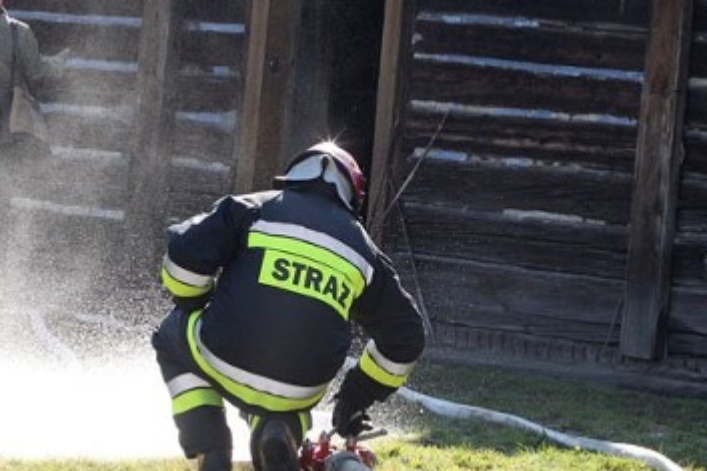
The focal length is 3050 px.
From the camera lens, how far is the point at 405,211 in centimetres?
1764

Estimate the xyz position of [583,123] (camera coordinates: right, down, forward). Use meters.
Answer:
(1.28, -0.62, 16.95)

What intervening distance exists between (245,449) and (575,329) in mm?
5882

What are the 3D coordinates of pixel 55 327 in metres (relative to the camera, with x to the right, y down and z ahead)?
(-1.60, 0.49, 16.36)

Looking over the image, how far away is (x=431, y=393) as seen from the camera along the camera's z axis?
14493 millimetres

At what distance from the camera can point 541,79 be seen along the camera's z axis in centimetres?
1716

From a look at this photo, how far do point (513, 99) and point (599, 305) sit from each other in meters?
1.33

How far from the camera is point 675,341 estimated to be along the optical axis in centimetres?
1648

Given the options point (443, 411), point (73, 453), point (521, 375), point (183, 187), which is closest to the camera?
point (73, 453)

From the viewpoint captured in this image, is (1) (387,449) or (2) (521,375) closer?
(1) (387,449)

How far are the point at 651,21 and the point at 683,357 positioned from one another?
1.82 metres

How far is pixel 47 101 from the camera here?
19.9 meters

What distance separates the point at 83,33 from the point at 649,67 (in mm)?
4665

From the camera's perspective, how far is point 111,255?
1910cm

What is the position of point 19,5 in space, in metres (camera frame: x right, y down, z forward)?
(-2.21, -1.52, 20.16)

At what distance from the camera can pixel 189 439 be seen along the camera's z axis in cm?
1031

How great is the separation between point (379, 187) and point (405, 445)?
5.89 metres

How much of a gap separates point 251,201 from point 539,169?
693 cm

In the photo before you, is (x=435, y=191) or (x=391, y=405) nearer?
(x=391, y=405)

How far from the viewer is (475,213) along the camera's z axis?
17.4 m

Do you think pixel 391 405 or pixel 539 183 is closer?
pixel 391 405

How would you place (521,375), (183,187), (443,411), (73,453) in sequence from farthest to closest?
(183,187) > (521,375) > (443,411) > (73,453)

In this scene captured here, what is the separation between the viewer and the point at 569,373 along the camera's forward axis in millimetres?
16404
